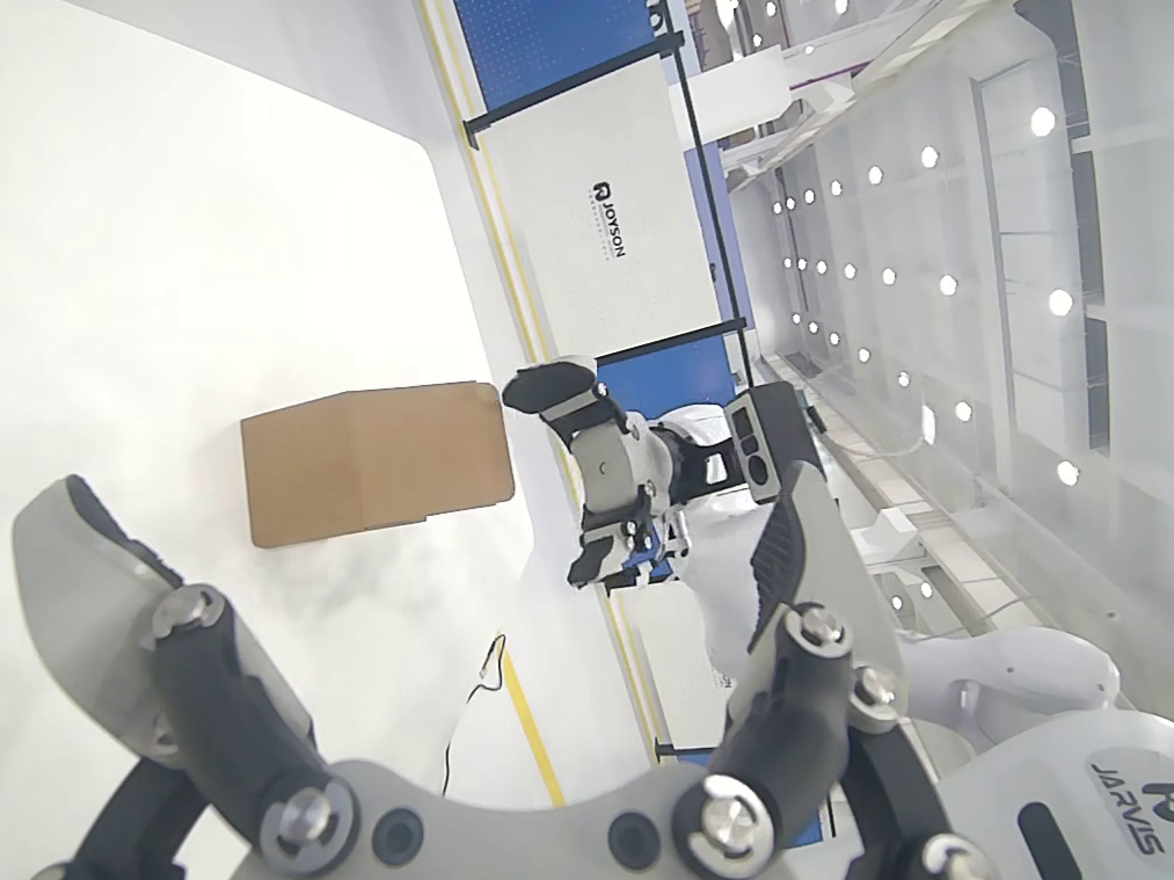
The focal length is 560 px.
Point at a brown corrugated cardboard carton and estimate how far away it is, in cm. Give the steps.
Location: (362, 460)
Edges: (362, 392), (386, 525)
Apparent size = √((386 − 362)² + (525 − 392)²) = 135 px
Physical size ≈ 8.0 cm
Depth = focal length × physical size ÷ apparent size = 560 × 8.0 ÷ 135 = 33.2 cm
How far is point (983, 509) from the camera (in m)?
5.42
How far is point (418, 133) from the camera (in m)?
2.39
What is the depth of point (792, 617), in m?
0.09
